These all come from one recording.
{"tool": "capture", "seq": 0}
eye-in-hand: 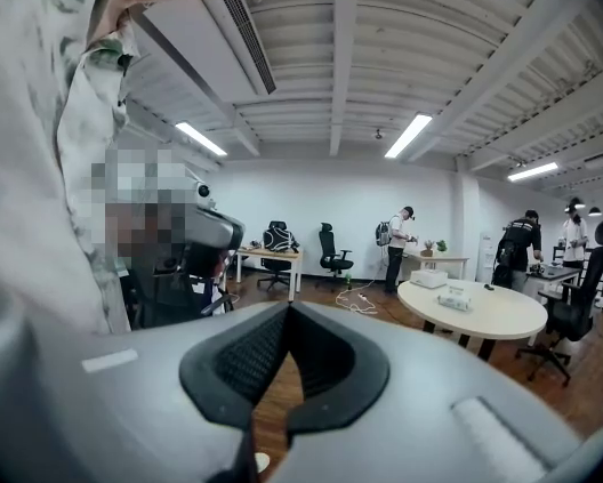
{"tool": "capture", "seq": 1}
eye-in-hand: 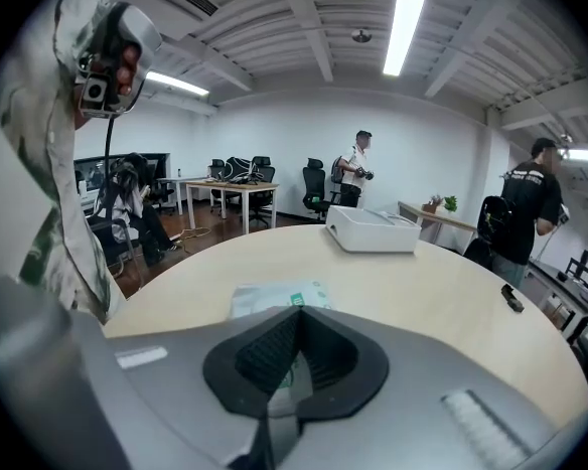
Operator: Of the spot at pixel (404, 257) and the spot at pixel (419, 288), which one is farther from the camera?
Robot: spot at pixel (404, 257)
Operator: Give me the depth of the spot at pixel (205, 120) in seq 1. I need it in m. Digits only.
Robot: 3.14
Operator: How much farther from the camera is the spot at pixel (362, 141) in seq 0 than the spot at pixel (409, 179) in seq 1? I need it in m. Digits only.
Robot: 1.07
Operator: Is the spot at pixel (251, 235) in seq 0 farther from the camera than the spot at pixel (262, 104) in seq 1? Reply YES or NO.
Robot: YES
